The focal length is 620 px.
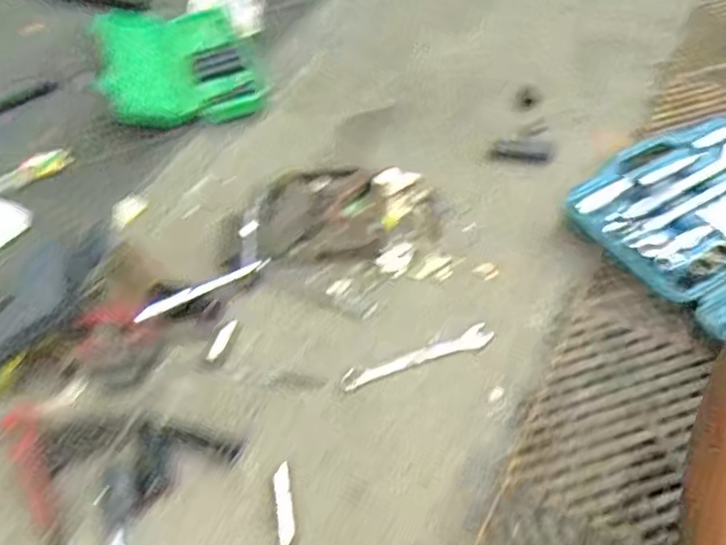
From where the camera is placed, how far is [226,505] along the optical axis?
53.4 cm

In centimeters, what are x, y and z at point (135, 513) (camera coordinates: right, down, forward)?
(-19.3, 20.4, 52.9)

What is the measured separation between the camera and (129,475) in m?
0.547

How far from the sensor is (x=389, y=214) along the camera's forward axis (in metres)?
0.733

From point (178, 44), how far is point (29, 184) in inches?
11.94

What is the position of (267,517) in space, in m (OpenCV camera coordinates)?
(-0.081, 0.208, 0.530)

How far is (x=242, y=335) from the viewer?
650mm

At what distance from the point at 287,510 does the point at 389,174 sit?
1.377 ft

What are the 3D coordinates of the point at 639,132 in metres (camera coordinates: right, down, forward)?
(0.351, -0.177, 0.790)

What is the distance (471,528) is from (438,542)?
0.099 feet

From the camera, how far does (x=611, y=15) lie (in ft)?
3.305

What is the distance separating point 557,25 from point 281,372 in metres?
0.747

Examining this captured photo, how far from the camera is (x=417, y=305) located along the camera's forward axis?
658 millimetres

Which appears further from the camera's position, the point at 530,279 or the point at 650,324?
the point at 530,279

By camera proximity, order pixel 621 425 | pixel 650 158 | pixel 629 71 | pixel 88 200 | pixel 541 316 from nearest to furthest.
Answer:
pixel 621 425, pixel 541 316, pixel 650 158, pixel 88 200, pixel 629 71

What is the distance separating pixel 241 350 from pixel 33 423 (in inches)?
7.95

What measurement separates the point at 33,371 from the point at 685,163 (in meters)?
0.717

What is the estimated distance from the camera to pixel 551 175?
2.491 ft

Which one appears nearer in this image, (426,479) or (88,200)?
(426,479)

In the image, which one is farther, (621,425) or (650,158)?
(650,158)

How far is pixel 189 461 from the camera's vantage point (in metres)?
0.552

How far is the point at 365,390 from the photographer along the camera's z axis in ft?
1.943

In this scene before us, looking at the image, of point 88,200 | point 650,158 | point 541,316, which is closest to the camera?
point 541,316
